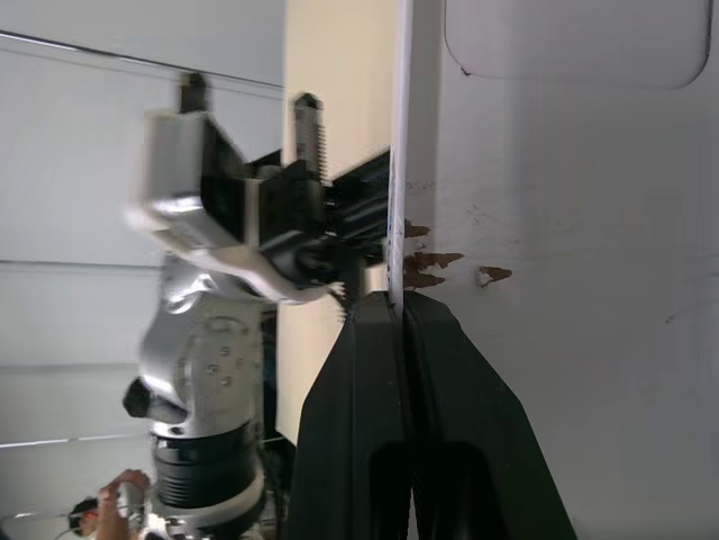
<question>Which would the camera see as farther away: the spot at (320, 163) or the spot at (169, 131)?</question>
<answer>spot at (320, 163)</answer>
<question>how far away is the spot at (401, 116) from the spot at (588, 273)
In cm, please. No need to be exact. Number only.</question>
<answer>6</answer>
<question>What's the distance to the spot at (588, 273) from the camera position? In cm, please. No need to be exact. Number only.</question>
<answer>11</answer>
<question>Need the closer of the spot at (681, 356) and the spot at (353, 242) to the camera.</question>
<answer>spot at (681, 356)</answer>
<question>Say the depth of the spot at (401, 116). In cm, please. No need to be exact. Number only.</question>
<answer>10</answer>
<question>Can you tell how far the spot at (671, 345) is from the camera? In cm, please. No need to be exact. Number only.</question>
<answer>11</answer>
